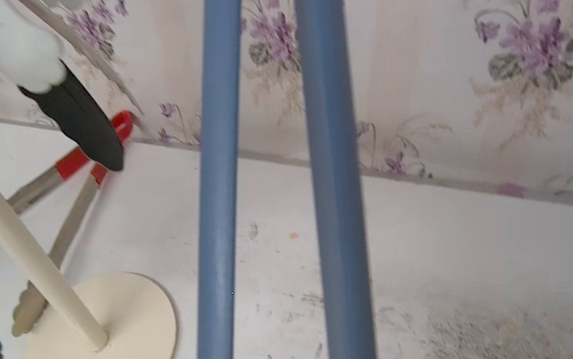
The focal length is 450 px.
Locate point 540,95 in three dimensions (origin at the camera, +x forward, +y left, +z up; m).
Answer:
(0.451, -0.216, 0.063)

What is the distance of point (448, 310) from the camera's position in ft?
1.215

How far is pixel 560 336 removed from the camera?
1.155 feet

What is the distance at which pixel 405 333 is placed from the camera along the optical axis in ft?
1.171

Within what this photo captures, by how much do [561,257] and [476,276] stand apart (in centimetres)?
6.9

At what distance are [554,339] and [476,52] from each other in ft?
0.763

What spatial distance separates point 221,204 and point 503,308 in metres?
0.341

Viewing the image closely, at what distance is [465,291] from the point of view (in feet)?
1.253

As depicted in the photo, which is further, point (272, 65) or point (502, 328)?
point (272, 65)

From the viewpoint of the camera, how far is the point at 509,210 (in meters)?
0.443

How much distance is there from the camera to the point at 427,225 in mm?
434

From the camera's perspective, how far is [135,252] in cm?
42.7

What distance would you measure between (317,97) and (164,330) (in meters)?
0.311

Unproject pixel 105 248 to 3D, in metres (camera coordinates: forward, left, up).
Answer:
(0.431, 0.187, -0.066)

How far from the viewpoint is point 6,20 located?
15.3 centimetres

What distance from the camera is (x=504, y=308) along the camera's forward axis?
14.58 inches

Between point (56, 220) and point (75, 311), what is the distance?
186mm

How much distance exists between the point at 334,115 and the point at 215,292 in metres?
0.042

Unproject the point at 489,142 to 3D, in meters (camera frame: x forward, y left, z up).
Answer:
(0.484, -0.190, 0.028)

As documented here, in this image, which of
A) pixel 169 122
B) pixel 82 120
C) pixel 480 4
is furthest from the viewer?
pixel 169 122

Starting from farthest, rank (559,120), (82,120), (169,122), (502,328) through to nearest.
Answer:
(169,122), (559,120), (502,328), (82,120)
